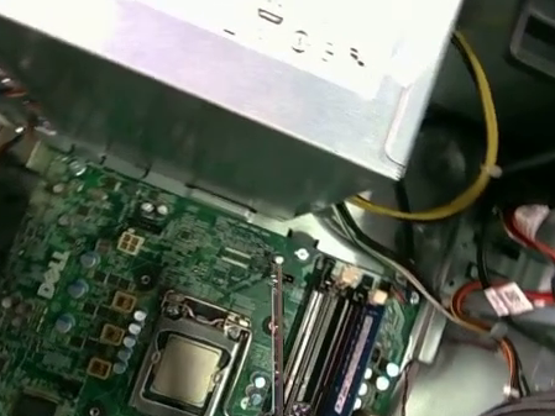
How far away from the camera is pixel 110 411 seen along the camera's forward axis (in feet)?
0.818

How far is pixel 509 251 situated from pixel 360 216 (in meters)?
0.099

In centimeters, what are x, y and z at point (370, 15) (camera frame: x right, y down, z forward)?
(2.7, -5.5, 14.7)

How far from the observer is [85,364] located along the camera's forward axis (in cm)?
25.0

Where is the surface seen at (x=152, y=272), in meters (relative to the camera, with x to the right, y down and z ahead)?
(-0.068, 0.035, 0.262)

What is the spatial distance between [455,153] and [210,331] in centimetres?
18.9

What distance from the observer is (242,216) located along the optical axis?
280mm

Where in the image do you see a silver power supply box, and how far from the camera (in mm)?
[215, 52], 136 mm

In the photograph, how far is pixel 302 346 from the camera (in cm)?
27.0

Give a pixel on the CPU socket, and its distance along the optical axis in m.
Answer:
[186, 373], 0.253 m

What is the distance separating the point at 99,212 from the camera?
0.260 meters

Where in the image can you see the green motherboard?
(67, 311)

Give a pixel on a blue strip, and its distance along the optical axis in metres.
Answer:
[356, 361], 0.258 metres

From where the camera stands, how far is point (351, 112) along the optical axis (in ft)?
0.467

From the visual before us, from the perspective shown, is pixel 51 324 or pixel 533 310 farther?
pixel 51 324

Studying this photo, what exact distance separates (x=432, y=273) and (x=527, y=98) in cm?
11.2

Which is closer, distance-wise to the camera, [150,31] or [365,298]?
[150,31]

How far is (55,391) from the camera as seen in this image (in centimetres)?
24.4

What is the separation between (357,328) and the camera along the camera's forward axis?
0.265m

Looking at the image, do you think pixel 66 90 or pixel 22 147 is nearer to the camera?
pixel 66 90

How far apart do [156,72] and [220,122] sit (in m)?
0.025
